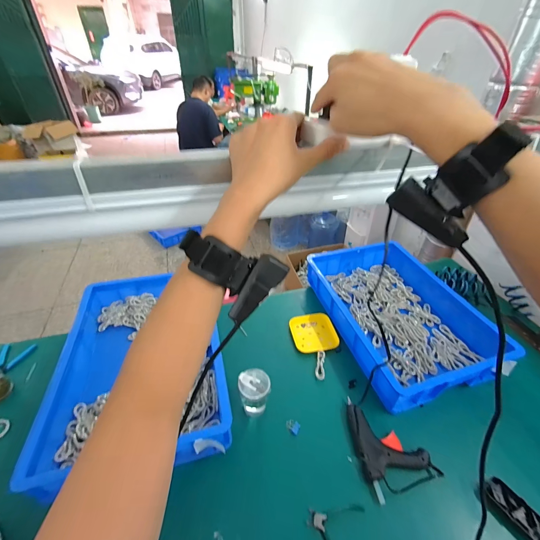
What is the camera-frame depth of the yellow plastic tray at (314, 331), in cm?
91.8
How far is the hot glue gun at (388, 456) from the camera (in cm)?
66.8
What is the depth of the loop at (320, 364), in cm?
83.1
